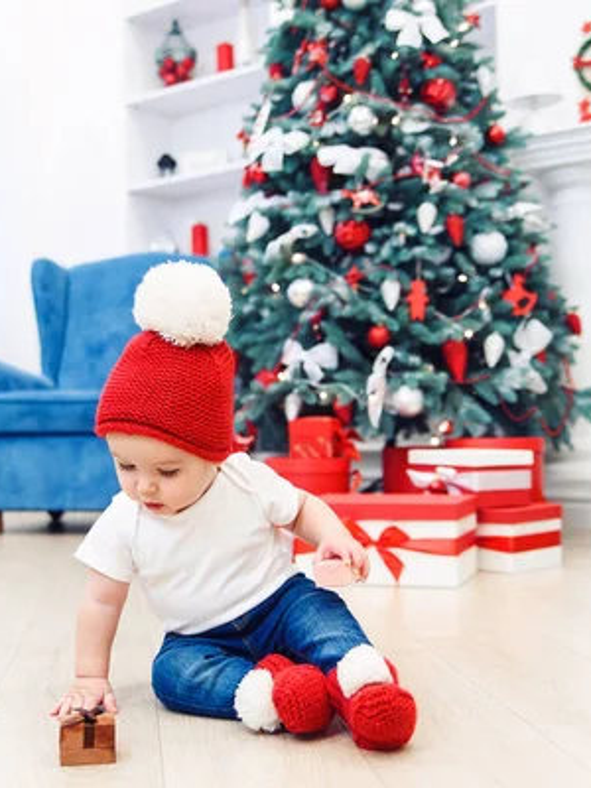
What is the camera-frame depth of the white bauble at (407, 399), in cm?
281.2
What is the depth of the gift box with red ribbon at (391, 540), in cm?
224.6
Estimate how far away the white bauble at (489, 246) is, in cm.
293.2
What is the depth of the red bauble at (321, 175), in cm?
299.8
